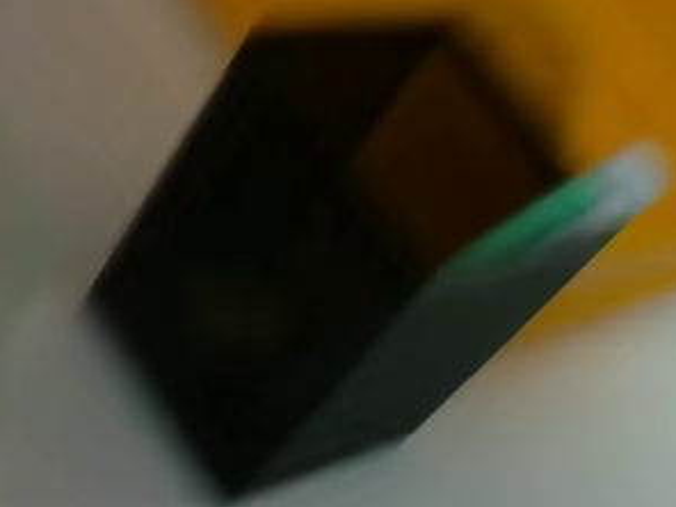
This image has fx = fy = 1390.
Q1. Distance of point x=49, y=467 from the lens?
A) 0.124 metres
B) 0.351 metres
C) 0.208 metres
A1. B

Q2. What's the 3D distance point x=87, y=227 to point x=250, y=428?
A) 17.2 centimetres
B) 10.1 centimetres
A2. B

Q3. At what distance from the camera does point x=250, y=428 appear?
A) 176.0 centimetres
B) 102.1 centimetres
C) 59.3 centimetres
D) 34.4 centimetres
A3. D

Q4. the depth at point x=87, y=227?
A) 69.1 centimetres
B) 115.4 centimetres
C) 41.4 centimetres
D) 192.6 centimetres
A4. C

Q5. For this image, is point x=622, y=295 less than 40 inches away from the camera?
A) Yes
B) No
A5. A

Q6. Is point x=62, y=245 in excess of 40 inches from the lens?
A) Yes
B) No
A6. B

